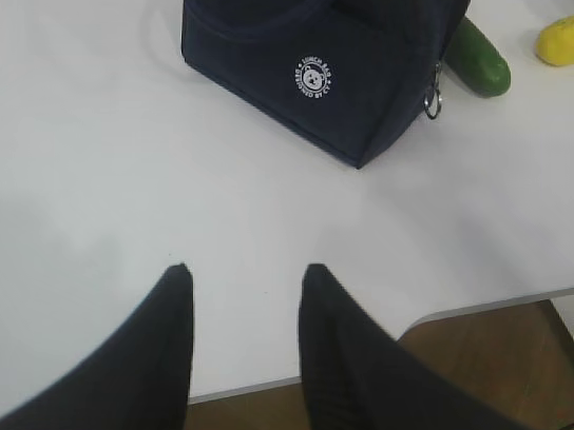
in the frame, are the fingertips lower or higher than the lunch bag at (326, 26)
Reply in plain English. The fingertips are lower in the frame.
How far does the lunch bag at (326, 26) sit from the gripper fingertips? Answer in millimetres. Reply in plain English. Straight-line range from the fingertips to the lunch bag at (326, 26): 294 millimeters.
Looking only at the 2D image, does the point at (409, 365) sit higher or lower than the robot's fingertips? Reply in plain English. In the 2D image, the point at (409, 365) appears lower than the robot's fingertips.
